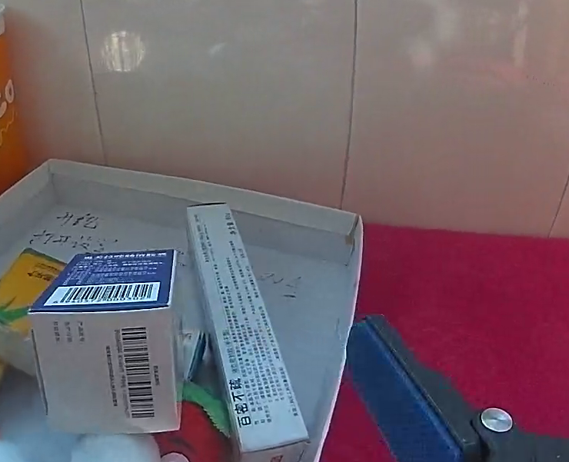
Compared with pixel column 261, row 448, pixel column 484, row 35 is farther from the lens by 11.6cm.
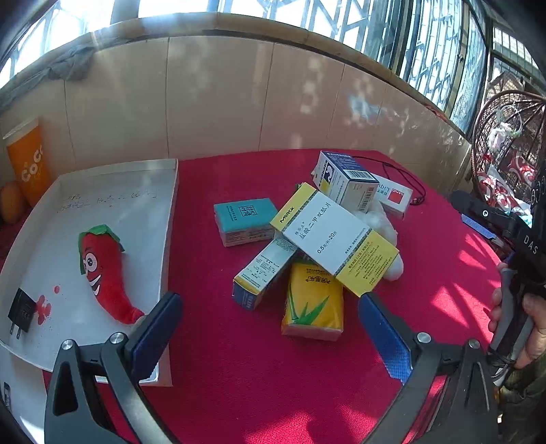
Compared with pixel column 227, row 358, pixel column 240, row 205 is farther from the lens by 10.0cm.
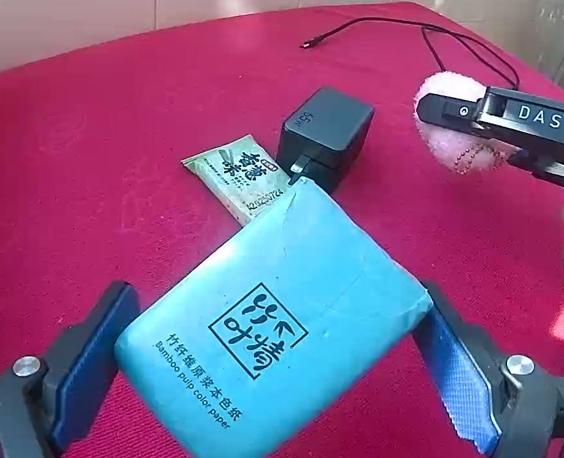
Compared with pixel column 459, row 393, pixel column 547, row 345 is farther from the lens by 11.0cm.
